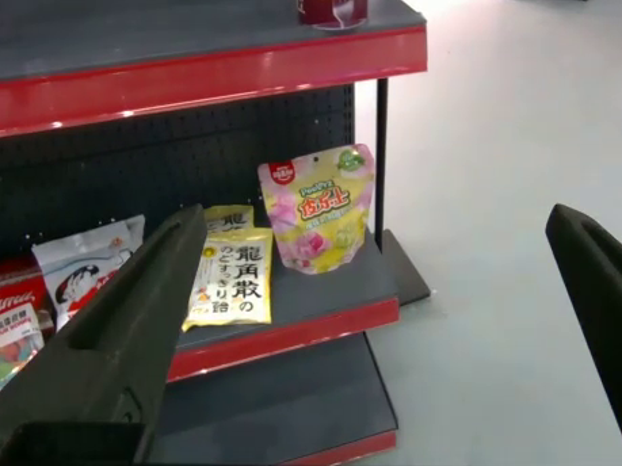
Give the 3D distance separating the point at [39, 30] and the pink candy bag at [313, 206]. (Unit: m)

0.382 m

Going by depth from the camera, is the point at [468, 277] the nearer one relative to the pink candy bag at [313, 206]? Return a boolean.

false

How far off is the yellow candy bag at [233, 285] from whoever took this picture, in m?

0.720 m

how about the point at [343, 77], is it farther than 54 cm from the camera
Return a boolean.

false

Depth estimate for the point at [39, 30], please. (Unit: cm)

45.4 cm

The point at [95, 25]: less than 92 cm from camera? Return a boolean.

true

